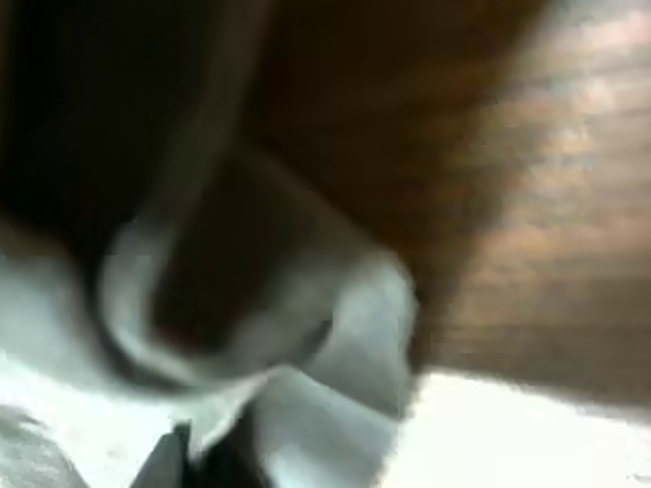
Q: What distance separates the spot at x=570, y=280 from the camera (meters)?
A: Roughly 0.087 meters
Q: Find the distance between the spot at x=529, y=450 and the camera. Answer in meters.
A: Roughly 0.100 meters
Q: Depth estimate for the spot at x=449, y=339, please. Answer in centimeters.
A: Roughly 9.7 centimeters
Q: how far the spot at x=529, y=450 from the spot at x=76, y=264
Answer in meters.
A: Roughly 0.075 meters
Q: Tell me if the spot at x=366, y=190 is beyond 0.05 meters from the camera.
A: Yes
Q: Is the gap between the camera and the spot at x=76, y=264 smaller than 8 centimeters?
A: No
